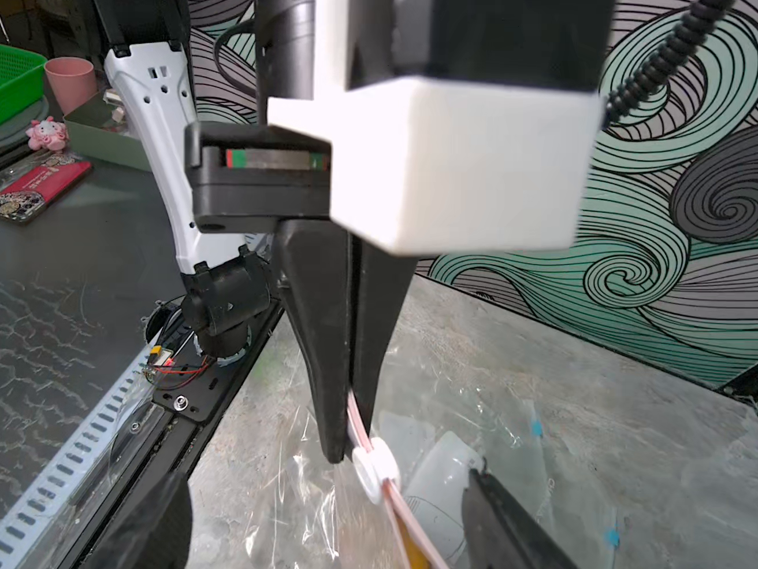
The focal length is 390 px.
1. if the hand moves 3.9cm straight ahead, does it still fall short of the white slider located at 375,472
no
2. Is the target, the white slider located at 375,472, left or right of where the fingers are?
My answer: right.
